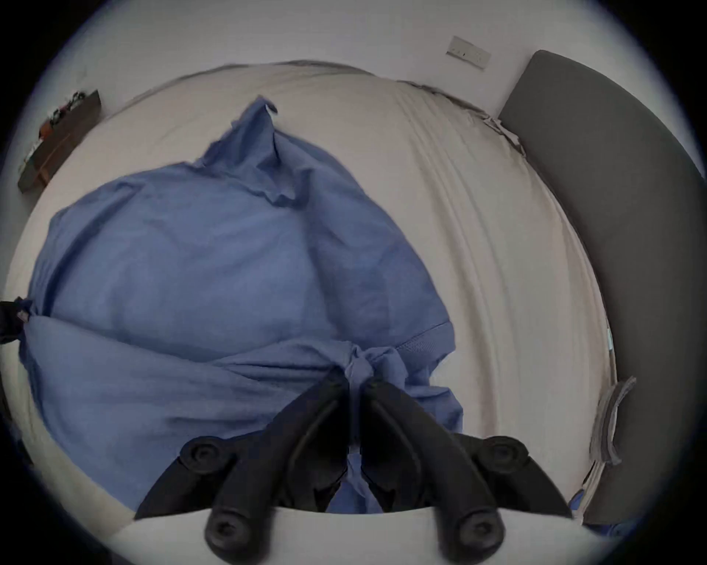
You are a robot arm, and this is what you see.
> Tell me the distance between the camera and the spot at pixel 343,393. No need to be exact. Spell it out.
eight centimetres
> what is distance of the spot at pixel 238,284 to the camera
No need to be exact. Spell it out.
thirteen centimetres
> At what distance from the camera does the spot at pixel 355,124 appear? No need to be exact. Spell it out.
twenty-six centimetres
